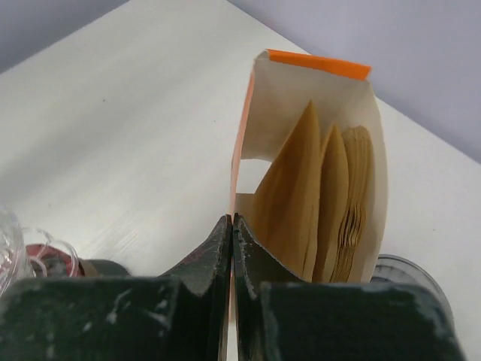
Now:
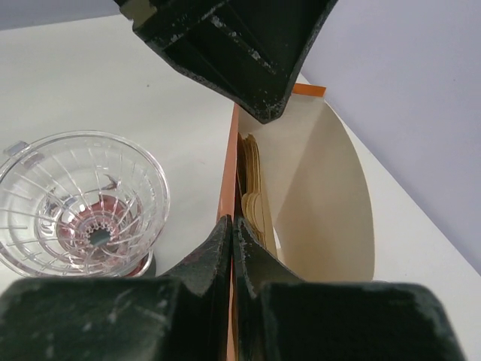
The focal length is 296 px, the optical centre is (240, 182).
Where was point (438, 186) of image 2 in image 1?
[456, 108]
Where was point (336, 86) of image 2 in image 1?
[305, 28]
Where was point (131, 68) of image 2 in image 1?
[83, 88]
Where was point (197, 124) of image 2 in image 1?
[156, 124]
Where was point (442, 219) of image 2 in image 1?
[474, 146]
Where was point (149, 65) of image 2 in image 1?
[100, 78]
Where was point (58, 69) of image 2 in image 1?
[17, 114]
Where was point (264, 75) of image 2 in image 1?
moved
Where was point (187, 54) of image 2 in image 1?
moved
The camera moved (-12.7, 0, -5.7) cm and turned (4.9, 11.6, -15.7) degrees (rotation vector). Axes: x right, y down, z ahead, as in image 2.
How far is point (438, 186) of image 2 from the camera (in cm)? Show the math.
Same point in image 1: (456, 108)
Lens distortion: small
With the camera's turn undone = (456, 108) rotated by (-4.9, -11.6, 15.7) degrees = (381, 187)
Shift in x = 381 - 438 = -57 px
Pixels from centre = 381 - 240 = 141 px
Depth = (focal length × move right - pixels from centre × move ahead) / shift = (296 × (-12.7) - 141 × (-5.7)) / (-57) = (-3759.2 - (-803.7)) / (-57) = -2955.5 / (-57) = 51.9 cm
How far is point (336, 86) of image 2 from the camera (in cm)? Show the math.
Same point in image 1: (305, 28)
Lens distortion: small
With the camera's turn undone = (305, 28) rotated by (-4.9, -11.6, 15.7) degrees = (276, 77)
Shift in x = 276 - 336 = -60 px
Pixels from centre = 276 - 240 = 36 px
Depth = (focal length × move right - pixels from centre × move ahead) / shift = (296 × (-12.7) - 36 × (-5.7)) / (-60) = (-3759.2 - (-205.2)) / (-60) = -3554 / (-60) = 59.2 cm
